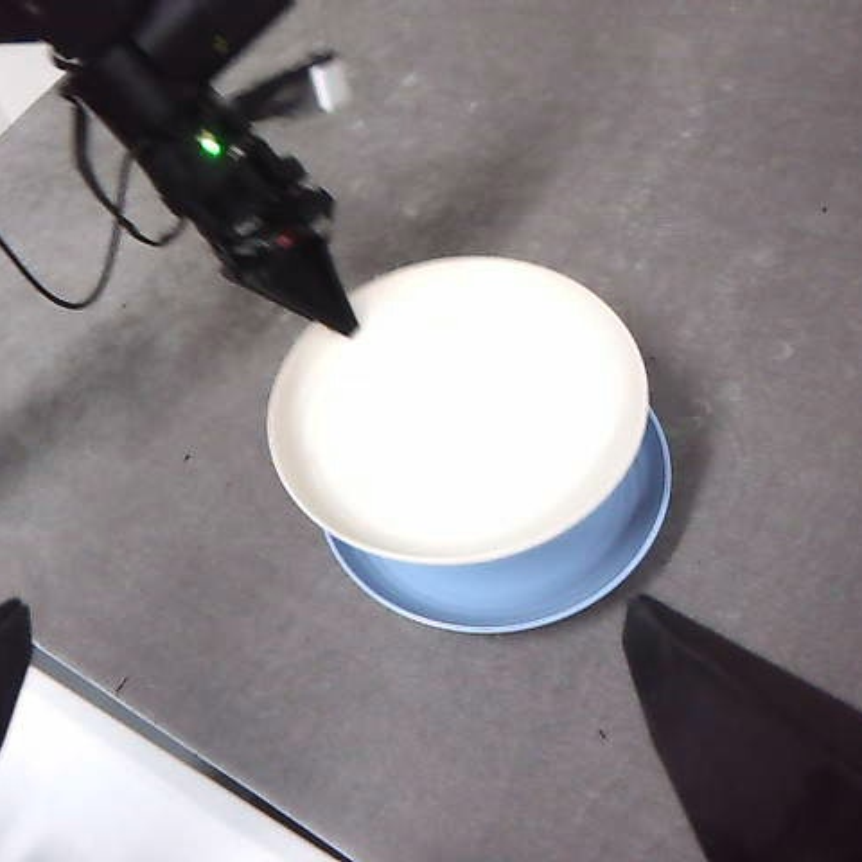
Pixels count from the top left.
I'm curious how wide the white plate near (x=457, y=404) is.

19.5 cm

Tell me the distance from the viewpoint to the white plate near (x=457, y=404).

44.1 cm

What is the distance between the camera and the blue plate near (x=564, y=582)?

43.6 cm

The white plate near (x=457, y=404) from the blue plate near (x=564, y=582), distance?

11.2 cm

